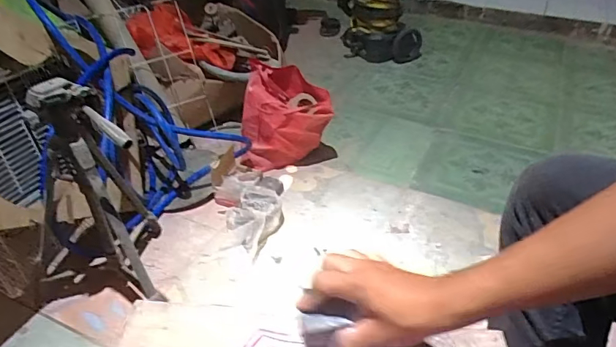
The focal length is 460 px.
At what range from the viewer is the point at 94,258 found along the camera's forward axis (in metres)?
1.04

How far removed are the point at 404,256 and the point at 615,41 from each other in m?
1.77

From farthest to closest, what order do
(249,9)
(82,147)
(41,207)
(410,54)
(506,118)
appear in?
(410,54)
(249,9)
(506,118)
(41,207)
(82,147)

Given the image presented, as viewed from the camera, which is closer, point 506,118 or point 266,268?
point 266,268

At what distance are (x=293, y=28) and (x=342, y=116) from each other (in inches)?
34.46

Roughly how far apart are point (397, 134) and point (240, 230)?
717 millimetres

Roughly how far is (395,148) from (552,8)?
5.114 feet

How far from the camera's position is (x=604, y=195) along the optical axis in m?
0.37

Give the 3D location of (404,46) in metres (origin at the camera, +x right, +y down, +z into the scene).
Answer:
(0.423, -0.558, 2.027)

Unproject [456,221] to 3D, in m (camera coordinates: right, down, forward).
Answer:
(0.407, 0.132, 1.269)

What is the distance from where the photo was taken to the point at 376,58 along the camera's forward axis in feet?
6.68

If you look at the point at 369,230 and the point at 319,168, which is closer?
the point at 369,230

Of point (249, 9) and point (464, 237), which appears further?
point (249, 9)

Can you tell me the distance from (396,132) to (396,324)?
4.119 ft

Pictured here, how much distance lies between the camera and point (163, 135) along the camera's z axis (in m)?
1.24

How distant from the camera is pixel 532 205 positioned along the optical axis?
1.600 ft

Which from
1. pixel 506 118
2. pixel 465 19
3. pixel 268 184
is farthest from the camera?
pixel 465 19

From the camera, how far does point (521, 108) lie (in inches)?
69.02

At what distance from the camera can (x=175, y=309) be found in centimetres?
56.7

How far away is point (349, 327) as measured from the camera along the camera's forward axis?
445 mm

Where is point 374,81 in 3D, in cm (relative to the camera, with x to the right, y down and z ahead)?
(27.3, -37.4, 187.8)

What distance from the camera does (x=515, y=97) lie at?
5.958 feet

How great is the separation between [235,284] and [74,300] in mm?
370
